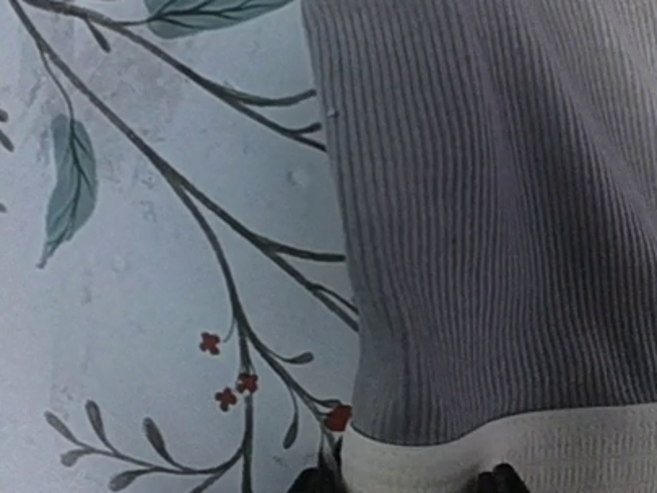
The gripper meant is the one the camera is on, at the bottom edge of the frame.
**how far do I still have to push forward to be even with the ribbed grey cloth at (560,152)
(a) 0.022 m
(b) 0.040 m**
b

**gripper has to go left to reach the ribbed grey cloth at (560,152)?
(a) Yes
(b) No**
b

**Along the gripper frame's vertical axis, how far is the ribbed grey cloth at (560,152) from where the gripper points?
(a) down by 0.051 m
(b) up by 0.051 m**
b

